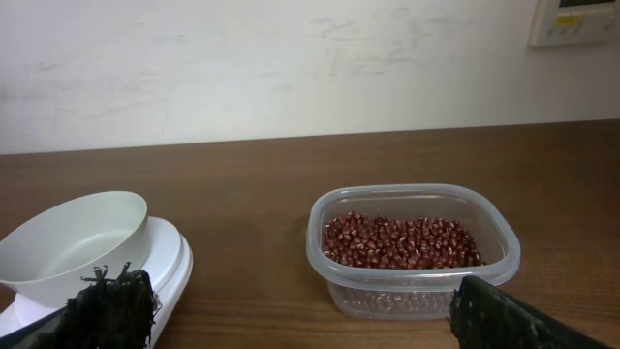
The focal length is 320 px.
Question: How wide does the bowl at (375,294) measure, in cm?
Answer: 15.7

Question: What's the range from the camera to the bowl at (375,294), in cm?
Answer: 24.0

